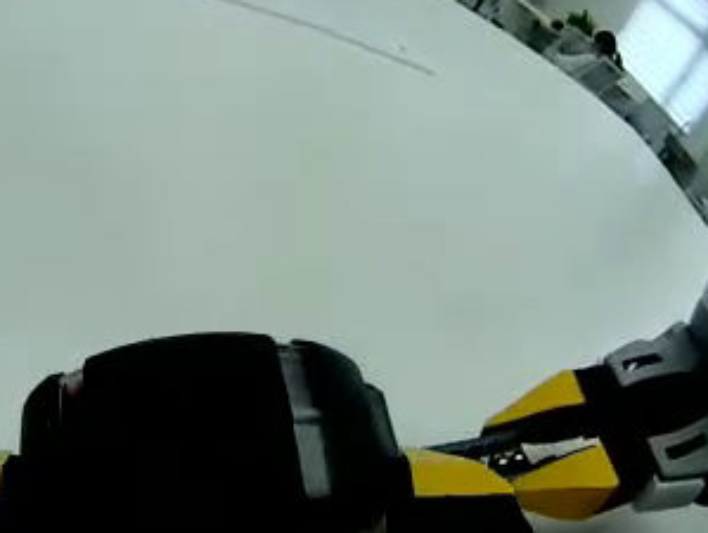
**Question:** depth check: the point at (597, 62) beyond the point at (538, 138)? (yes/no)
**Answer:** yes

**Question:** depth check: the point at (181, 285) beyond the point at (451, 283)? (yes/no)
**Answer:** no

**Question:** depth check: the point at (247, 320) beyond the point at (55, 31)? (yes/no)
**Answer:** no

